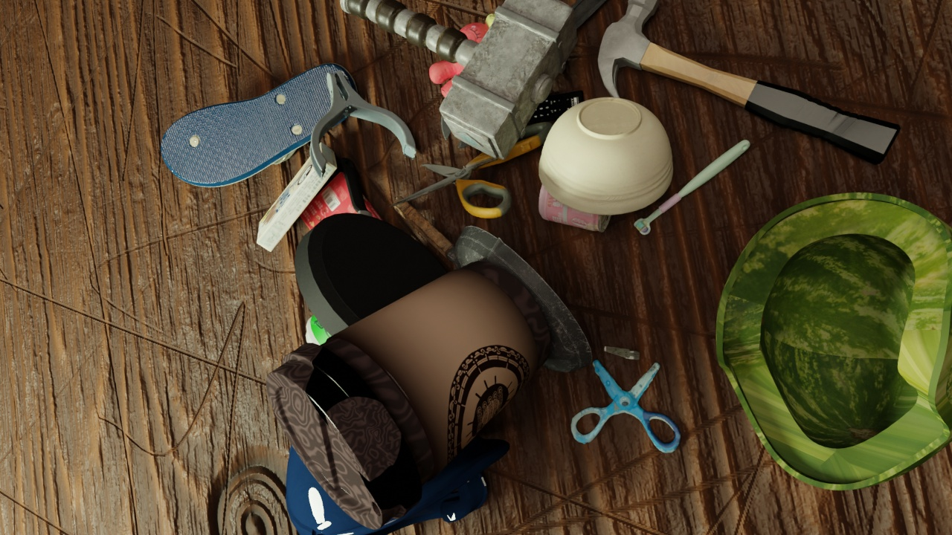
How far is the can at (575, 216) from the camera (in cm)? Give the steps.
Opposite edges: (538, 199), (605, 229)
Actual size across the view ≈ 8.6 cm
Size in the image = √((605 − 538)² + (229 − 199)²) = 73 px
Focal length ≈ 680 px
Depth = focal length × actual size / size in the image = 680 × 8.6 / 73 = 80.1 cm
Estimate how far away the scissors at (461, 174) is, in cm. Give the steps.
Opposite edges: (395, 205), (551, 124)
Actual size across the view ≈ 21.2 cm
Size in the image = √((551 − 395)² + (205 − 124)²) = 176 px
Depth = focal length × actual size / size in the image = 680 × 21.2 / 176 = 81.9 cm
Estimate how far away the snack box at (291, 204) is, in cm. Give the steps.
Opposite edges: (332, 150), (258, 245)
Actual size across the view ≈ 16.5 cm
Size in the image = √((332 − 258)² + (245 − 150)²) = 120 px
Depth = focal length × actual size / size in the image = 680 × 16.5 / 120 = 93.5 cm
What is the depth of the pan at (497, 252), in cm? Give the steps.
Opposite edges: (405, 202), (572, 371)
Actual size across the view ≈ 27.9 cm
Size in the image = √((572 − 405)² + (371 − 202)²) = 238 px
Depth = focal length × actual size / size in the image = 680 × 27.9 / 238 = 79.7 cm
